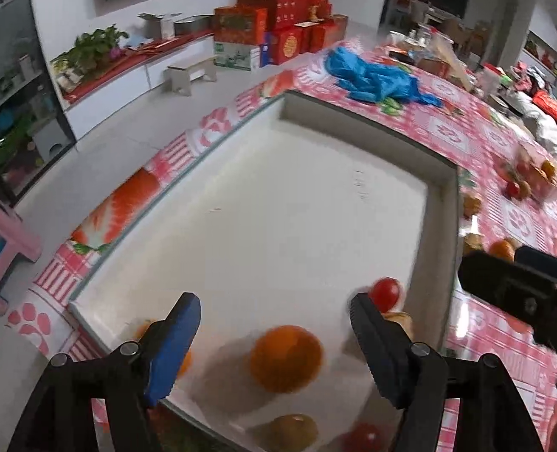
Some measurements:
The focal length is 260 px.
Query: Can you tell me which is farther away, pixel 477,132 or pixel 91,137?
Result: pixel 91,137
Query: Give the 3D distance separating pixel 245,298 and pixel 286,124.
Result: 202mm
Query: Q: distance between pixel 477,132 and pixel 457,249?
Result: 361mm
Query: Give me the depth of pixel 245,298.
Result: 167mm
